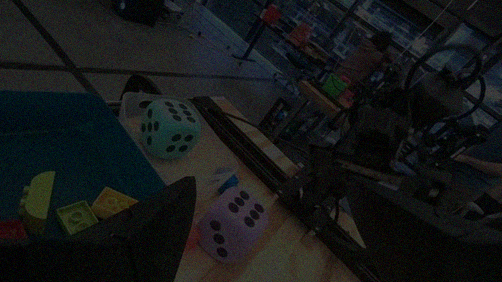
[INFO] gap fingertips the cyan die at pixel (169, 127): 34.1 cm
